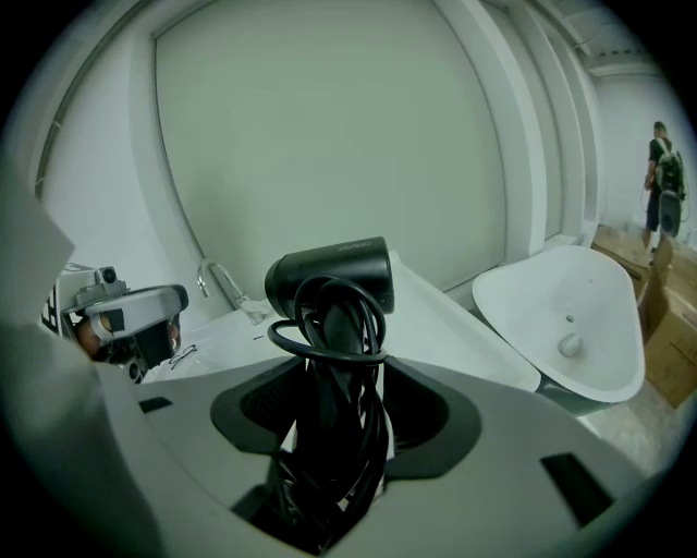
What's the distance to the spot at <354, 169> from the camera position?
54.6 cm.
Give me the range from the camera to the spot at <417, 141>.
Roughly 52.5 cm.
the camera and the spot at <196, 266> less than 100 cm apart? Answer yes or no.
yes
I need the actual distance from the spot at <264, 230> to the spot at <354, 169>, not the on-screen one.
roughly 41.1 cm
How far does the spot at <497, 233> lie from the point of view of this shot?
The depth is 73.8 cm.
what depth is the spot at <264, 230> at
I'd estimate 58.1 cm.
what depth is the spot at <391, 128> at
That's 49.6 cm.
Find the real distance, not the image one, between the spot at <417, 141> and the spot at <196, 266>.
It's about 104.6 cm.
